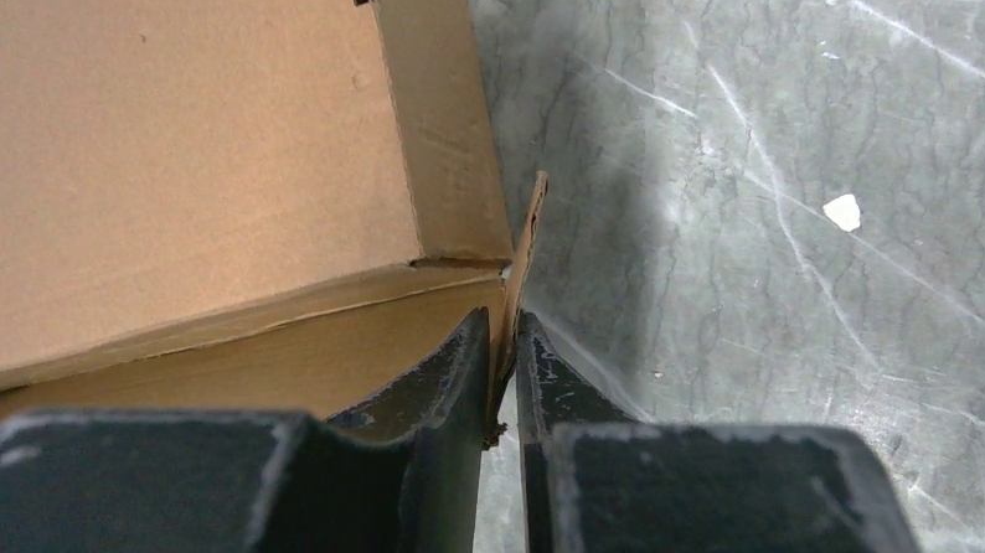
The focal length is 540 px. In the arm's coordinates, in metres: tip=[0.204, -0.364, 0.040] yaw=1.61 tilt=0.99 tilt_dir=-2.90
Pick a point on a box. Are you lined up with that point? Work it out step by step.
Box: pixel (253, 227)
Where the gripper would land if lowered vertically: (529, 318)
Offset right in the image ≈ -0.051 m
Offset up in the image ≈ 0.024 m
Image right, in the arm's axes = (cos(yaw), sin(yaw)) = (cos(1.61), sin(1.61)) = (-0.039, 0.999)
Image up, in the arm's axes = (-sin(yaw), cos(yaw)) = (-0.999, -0.039)
Move = offset right * image right + offset up * image up = -0.051 * (-0.039, 0.999) + 0.024 * (-0.999, -0.039) = (-0.022, -0.052) m
New position = tip + move = (0.204, -0.364) + (-0.022, -0.052) = (0.182, -0.416) m
Length of the move = sqrt((-0.022)^2 + (-0.052)^2) = 0.056 m
Lined up (within 0.02 m)? 0.056 >= 0.02, so no
